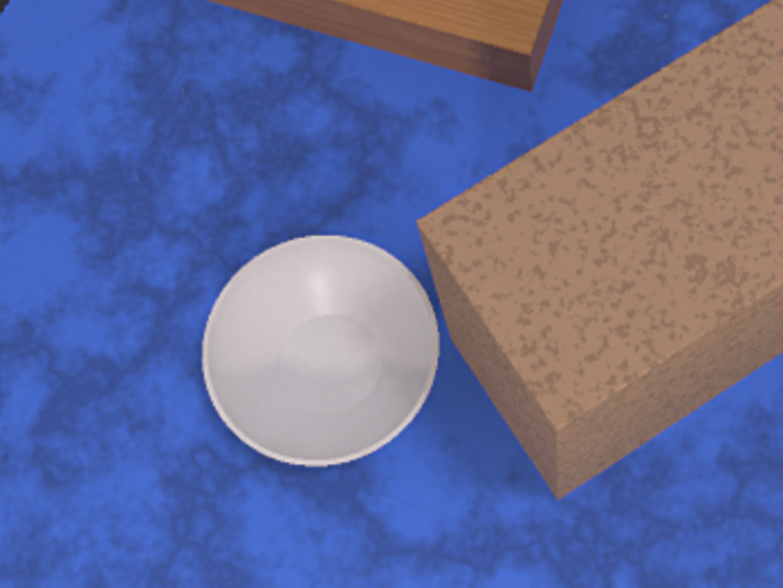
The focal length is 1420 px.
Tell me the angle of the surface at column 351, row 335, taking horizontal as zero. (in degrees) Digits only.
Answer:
0
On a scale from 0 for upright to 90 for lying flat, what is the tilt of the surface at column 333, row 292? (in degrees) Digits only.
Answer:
53
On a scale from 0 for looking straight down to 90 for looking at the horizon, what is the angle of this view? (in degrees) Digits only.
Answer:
18
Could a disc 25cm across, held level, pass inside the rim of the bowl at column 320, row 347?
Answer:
no
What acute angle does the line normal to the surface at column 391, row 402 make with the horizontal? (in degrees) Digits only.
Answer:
49
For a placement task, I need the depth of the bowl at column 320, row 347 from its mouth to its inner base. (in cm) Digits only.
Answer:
3
